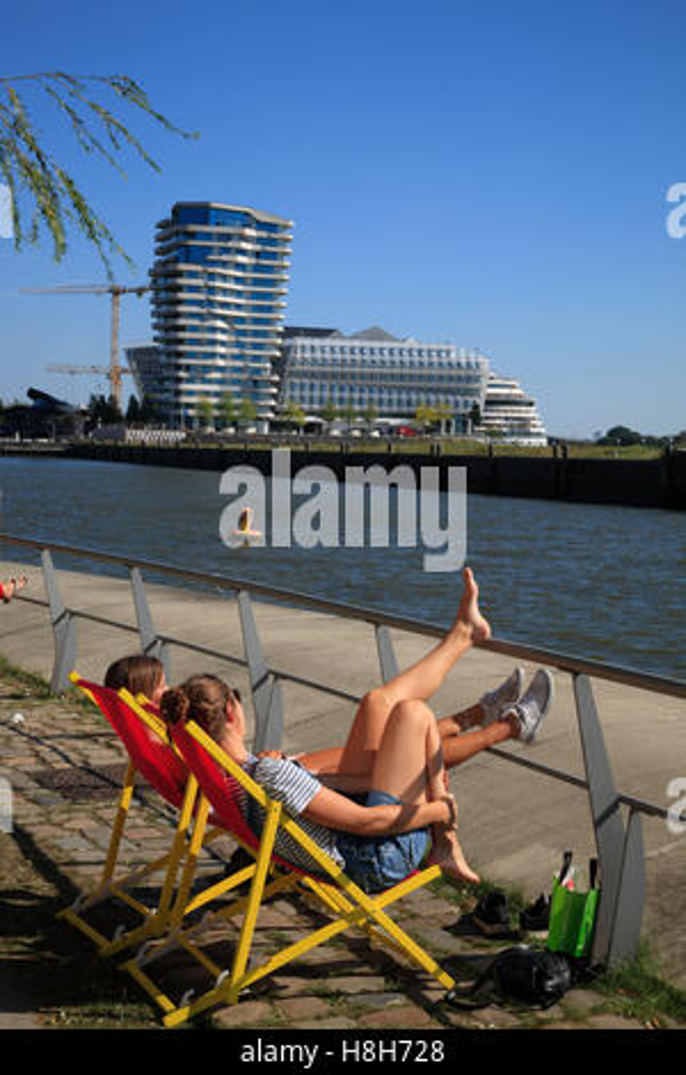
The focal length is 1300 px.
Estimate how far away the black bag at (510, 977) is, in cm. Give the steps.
Edges: (448, 994), (567, 992)
Physical size ~ 35.4 cm
Apparent size = sqrt((567 - 448)**2 + (994 - 992)**2) = 119 px
Depth = focal length * physical size / apparent size = 1300 * 35.4 / 119 = 386.7 cm
